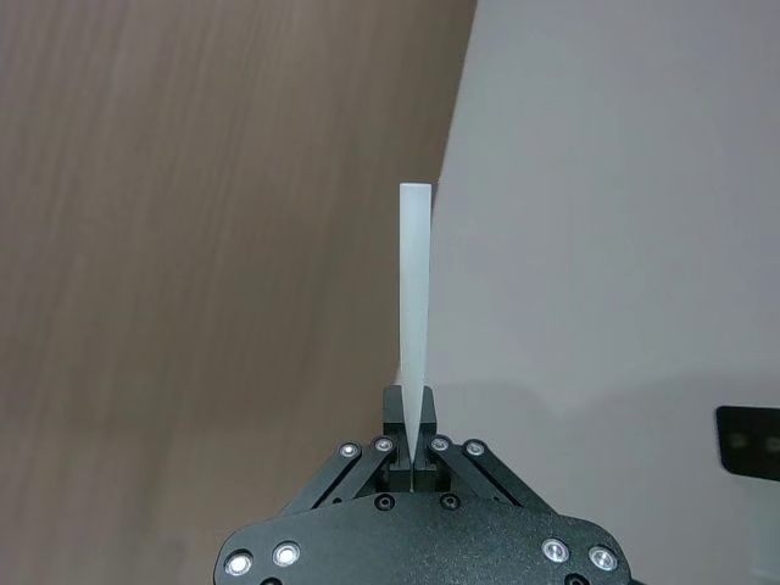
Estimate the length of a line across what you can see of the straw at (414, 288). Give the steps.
True size ~ 8.8 cm
Edge pixels: (413, 462), (416, 183)
Size in pixels = sqrt((416 - 413)**2 + (462 - 183)**2) = 279 px
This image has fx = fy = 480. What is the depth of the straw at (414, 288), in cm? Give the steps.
Distance from the camera = focal length * true size / size in pixels = 480 * 8.8 / 279 = 15.1 cm
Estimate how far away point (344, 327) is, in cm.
65.8
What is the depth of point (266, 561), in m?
0.114
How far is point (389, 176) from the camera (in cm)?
66.5
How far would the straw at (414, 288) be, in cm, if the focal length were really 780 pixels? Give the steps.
Distance from the camera = focal length * true size / size in pixels = 780 * 8.8 / 279 = 24.6 cm
